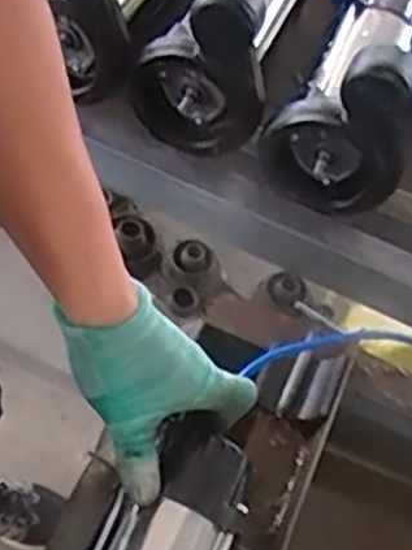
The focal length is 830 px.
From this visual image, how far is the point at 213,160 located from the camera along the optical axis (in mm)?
790

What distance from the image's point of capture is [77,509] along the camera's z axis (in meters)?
0.602

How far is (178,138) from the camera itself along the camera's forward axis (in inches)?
31.04

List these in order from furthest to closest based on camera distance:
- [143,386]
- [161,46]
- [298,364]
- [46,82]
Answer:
[161,46]
[298,364]
[143,386]
[46,82]

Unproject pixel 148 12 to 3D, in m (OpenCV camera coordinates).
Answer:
(-0.063, -0.276, 0.919)

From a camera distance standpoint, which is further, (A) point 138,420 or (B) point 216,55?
(B) point 216,55

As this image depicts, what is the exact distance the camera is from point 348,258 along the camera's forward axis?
0.780 meters

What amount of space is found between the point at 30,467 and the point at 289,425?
960 millimetres

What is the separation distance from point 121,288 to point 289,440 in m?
0.233

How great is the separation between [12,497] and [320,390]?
2.579ft

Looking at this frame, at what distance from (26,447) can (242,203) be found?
0.897 meters

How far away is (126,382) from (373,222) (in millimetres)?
373

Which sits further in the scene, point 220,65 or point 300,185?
point 300,185

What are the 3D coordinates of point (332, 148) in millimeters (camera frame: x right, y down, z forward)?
(106, -106, 750)

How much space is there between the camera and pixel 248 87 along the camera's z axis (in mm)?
732

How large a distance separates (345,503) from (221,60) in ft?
1.387

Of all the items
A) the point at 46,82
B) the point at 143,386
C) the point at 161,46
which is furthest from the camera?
the point at 161,46

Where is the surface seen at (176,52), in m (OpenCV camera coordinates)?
(-0.027, -0.186, 0.733)

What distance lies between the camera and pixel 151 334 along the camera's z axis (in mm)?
509

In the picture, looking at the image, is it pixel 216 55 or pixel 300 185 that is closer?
pixel 216 55

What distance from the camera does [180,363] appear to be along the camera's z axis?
1.703 ft

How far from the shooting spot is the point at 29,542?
1.301 metres

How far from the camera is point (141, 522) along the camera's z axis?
1.714ft
